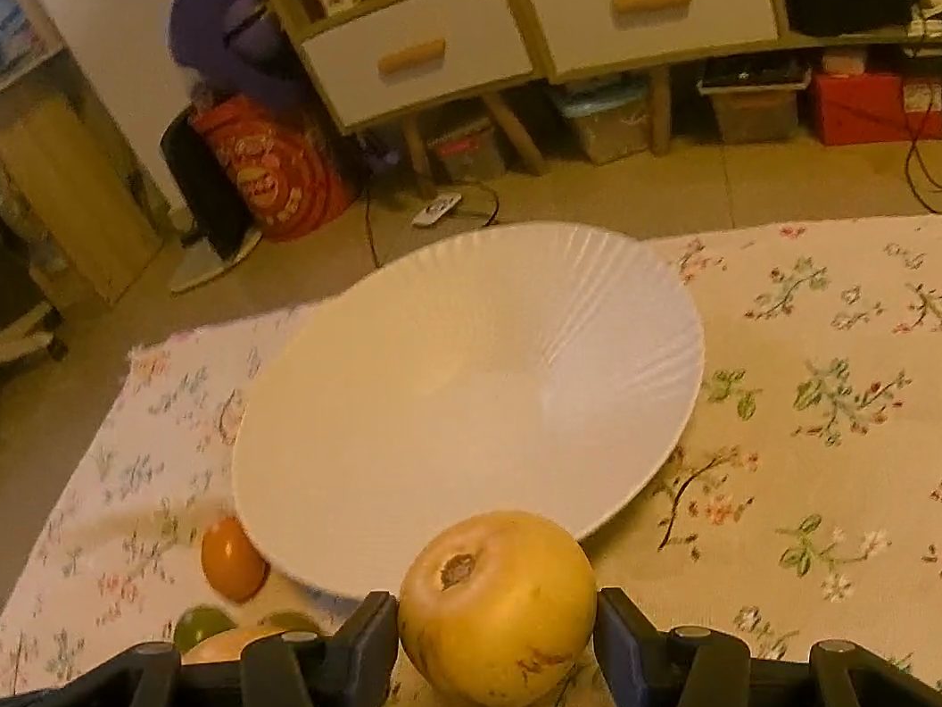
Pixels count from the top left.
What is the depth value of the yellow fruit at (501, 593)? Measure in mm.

136 mm

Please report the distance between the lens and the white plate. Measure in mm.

312 mm

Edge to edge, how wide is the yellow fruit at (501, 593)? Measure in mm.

44 mm

